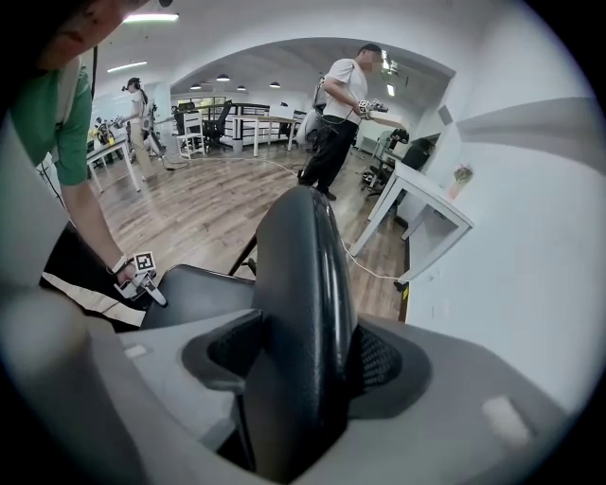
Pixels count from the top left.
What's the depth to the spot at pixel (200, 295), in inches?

15.9

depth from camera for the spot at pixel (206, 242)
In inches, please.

40.0

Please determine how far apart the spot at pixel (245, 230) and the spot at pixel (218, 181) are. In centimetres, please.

107.1

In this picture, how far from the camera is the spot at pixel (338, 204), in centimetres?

183.1

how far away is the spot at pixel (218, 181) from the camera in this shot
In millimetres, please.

1653

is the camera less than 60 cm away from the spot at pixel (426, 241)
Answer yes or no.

No.

